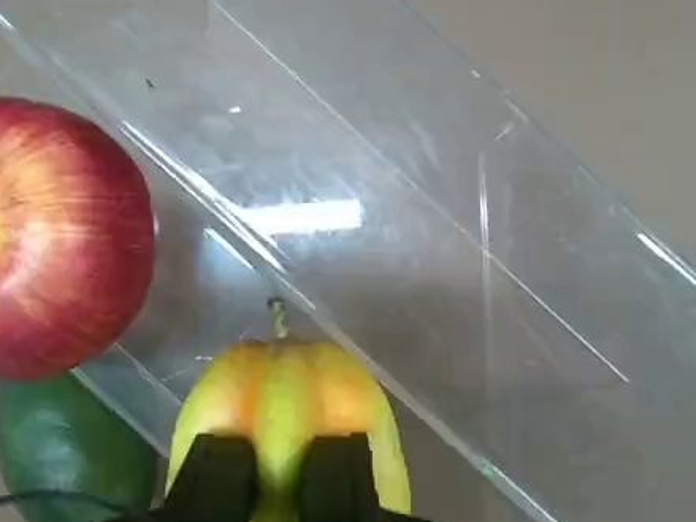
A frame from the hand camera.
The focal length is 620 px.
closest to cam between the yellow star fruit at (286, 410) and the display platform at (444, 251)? Of the yellow star fruit at (286, 410) and the display platform at (444, 251), the shallower in depth is the yellow star fruit.
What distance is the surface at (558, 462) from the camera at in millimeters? The z-distance from the camera to the surface at (558, 462) is 311 mm.
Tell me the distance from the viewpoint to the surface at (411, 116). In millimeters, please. The picture puts the surface at (411, 116) at a depth of 306 mm.
